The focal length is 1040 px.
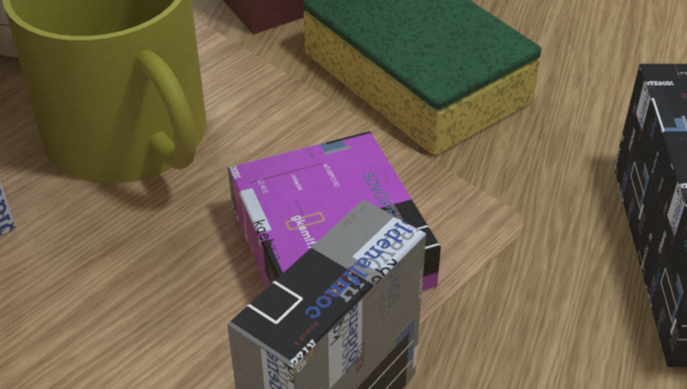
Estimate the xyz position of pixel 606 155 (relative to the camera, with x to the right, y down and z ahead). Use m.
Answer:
(0.134, -0.020, 0.531)

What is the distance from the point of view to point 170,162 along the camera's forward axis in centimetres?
48.8

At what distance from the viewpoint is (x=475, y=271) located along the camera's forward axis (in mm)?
474

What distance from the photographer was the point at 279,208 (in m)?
0.464

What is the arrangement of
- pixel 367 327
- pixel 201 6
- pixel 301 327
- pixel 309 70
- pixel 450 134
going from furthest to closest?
pixel 201 6
pixel 309 70
pixel 450 134
pixel 367 327
pixel 301 327

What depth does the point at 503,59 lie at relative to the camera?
0.528 meters

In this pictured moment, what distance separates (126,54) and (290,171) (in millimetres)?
90

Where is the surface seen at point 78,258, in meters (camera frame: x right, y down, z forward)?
(-0.122, 0.029, 0.481)

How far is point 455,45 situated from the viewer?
1.759 feet

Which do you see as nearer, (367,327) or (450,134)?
(367,327)

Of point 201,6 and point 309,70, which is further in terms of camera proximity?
point 201,6

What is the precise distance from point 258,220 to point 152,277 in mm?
57

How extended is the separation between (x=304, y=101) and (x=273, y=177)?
9.3cm

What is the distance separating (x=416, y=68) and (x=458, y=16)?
0.167 ft

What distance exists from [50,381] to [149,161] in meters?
0.126

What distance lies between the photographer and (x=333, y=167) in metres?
0.483

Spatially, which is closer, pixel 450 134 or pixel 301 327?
pixel 301 327

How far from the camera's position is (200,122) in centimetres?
53.2

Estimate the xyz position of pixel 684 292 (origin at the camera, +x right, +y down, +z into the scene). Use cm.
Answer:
(13.5, 3.9, 41.3)

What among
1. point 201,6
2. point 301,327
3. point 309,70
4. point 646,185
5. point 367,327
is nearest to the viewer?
point 301,327

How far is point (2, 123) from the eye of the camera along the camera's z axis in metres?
0.549

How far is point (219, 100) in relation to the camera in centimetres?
56.1

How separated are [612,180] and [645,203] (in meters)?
0.051
